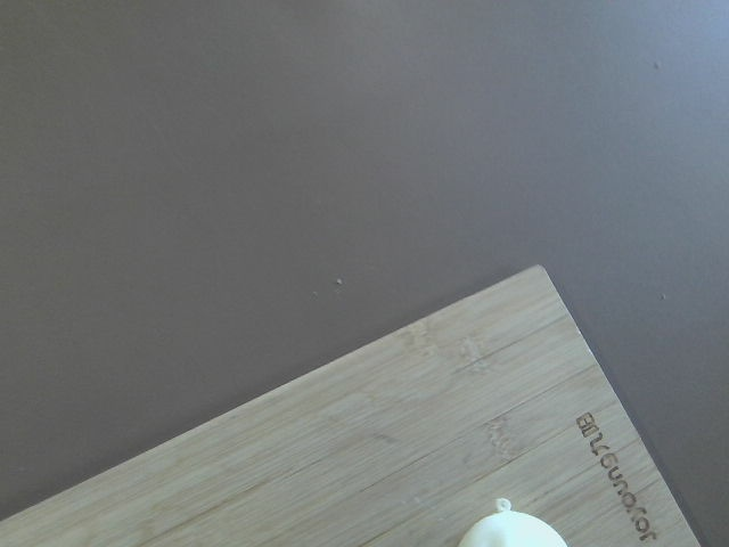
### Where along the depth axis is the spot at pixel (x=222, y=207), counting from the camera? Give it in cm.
Approximately 31.0 centimeters

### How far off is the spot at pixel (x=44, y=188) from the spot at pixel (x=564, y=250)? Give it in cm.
Approximately 30.9 centimeters

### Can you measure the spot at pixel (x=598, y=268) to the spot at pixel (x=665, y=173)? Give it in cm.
Approximately 8.9 centimeters

